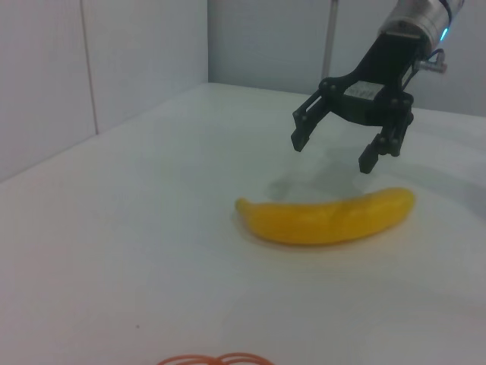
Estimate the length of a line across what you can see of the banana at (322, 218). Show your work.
Real size: about 15.9 cm
Edges: (246, 224), (408, 213)
Size in pixels = sqrt((408 - 246)^2 + (224 - 213)^2) = 162 px
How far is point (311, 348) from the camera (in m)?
0.311
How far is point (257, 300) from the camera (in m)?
0.351
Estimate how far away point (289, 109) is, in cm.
77.0
